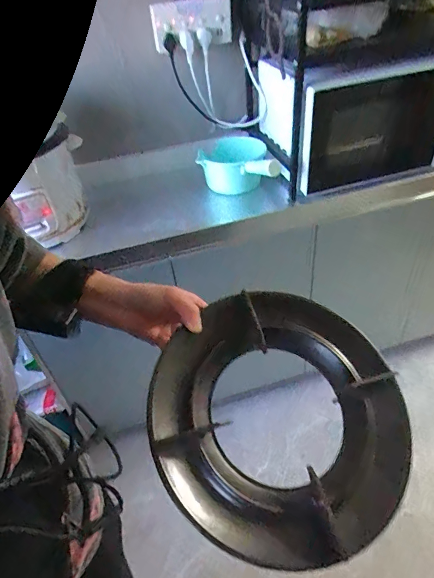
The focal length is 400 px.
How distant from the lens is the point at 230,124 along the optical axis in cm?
109.5

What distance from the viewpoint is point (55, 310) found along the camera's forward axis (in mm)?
391

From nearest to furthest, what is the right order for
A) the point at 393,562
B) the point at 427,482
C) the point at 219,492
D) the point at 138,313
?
the point at 219,492 < the point at 138,313 < the point at 393,562 < the point at 427,482

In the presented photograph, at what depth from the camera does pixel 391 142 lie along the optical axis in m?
0.955

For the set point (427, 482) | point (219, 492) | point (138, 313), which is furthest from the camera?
point (427, 482)

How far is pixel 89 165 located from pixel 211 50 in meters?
0.424

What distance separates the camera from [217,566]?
1.076 metres

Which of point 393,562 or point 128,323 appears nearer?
point 128,323

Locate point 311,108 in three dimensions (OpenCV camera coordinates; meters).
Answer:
(0.194, -0.370, 0.817)

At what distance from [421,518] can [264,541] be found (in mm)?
1024

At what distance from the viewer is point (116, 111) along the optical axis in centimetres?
103.0

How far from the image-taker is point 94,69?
0.974 m

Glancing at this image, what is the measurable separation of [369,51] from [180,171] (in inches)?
20.72

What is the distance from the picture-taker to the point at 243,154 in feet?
3.341

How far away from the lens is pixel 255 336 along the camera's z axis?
0.447 meters

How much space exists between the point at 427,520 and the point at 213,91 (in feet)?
4.260

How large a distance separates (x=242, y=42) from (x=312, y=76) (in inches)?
12.71

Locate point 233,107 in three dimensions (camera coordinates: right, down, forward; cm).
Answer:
(4.5, -48.6, 106.4)

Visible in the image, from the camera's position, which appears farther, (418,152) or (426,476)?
(426,476)

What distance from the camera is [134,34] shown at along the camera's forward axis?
93.9 centimetres

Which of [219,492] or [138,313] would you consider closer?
[219,492]

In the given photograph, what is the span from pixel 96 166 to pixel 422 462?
1.265m

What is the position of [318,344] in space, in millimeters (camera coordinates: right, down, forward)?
(112, 62, 439)
